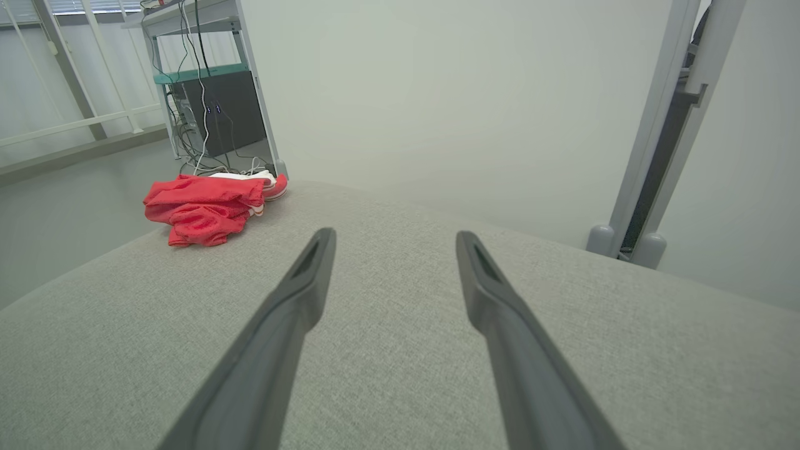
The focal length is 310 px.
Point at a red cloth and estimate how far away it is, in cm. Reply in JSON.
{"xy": [201, 204], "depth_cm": 38.5}
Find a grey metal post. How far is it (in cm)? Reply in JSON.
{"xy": [84, 113], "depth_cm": 239.1}
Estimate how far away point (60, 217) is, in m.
1.492
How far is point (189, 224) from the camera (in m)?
0.371
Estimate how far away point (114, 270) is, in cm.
35.5
